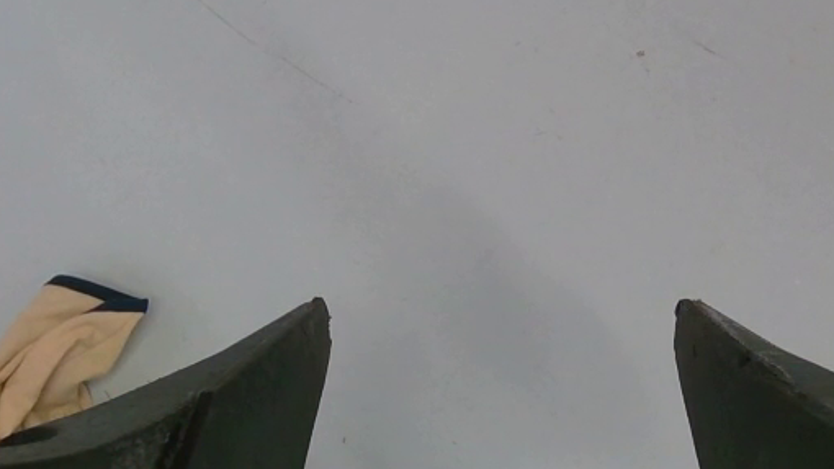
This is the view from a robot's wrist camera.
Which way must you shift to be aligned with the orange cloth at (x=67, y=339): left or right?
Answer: left
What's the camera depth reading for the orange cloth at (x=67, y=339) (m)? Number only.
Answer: 0.309
